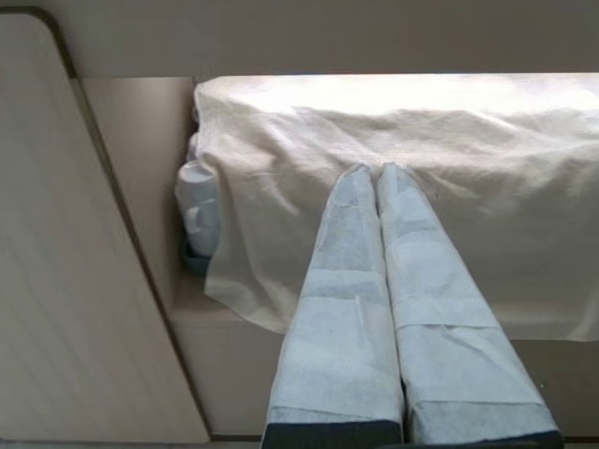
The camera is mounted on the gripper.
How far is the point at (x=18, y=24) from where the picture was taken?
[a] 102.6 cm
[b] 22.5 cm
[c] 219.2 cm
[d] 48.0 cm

[d] 48.0 cm

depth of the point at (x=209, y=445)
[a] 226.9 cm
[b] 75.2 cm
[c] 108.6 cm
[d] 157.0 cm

[c] 108.6 cm

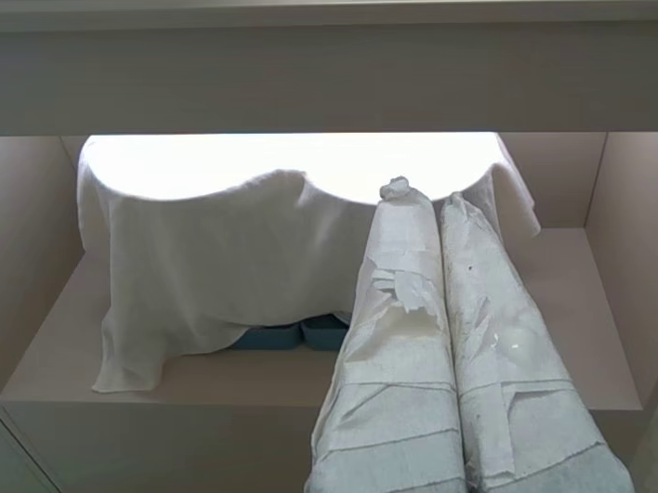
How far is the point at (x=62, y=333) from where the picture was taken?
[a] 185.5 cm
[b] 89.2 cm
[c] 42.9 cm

[b] 89.2 cm

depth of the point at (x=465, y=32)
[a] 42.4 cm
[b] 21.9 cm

[a] 42.4 cm

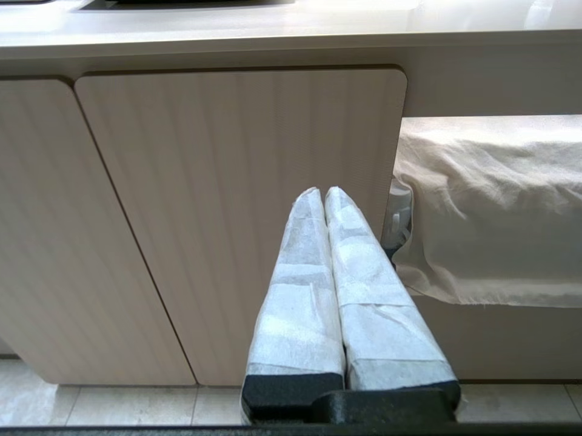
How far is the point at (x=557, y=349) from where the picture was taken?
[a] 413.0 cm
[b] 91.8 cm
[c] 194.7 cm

[b] 91.8 cm

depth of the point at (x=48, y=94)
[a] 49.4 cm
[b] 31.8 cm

[a] 49.4 cm

